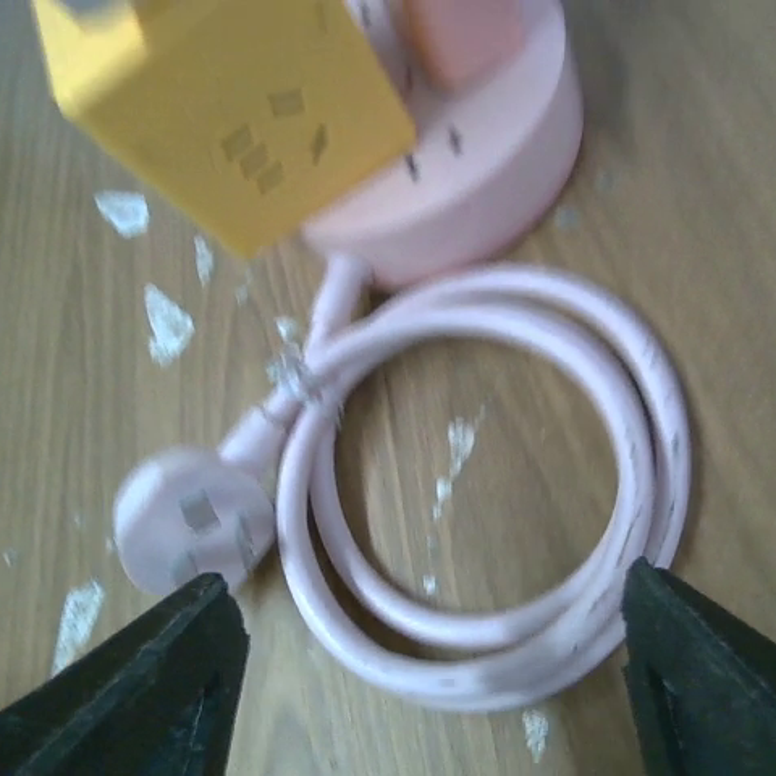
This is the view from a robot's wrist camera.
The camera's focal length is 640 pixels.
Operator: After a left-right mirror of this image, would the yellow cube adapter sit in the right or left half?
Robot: right
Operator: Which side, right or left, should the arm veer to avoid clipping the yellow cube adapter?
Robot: right
